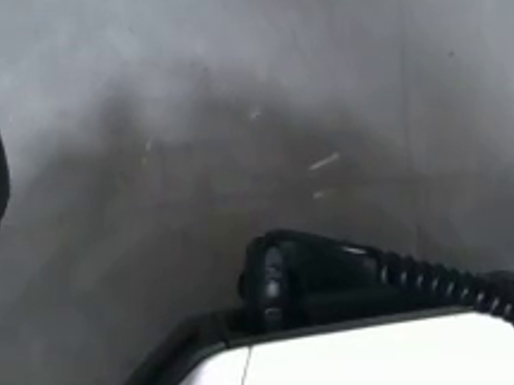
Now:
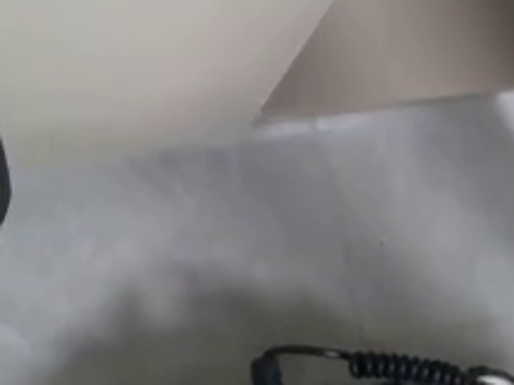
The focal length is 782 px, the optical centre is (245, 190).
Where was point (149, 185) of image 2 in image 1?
out of view
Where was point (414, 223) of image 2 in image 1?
[505, 28]
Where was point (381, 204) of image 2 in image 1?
out of view
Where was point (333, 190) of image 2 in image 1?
out of view
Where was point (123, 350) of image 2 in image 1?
[109, 163]
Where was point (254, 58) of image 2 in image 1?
out of view
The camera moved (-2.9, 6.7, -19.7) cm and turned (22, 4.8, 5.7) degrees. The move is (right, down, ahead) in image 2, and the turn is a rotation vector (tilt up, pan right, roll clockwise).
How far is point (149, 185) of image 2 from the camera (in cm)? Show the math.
In image 1: out of view, so can't triangulate
Estimated depth ≈ 80.4 cm
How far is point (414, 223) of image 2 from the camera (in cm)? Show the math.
In image 1: (505, 28)
Lens distortion: small
Corrected for the turn = (505, 28) rotated by (-22, -4.8, -5.7) degrees = (429, 311)
Shift in y = 311 − 223 = 88 px
Pixels from centre = 311 − 190 = 121 px
Depth = (focal length × move down − pixels from centre × move ahead) ÷ shift = (782 × 6.7 − 121 × (-19.7)) ÷ 88 = (5239.4 − (-2383.7)) ÷ 88 = 7623.1 ÷ 88 = 86.6 cm
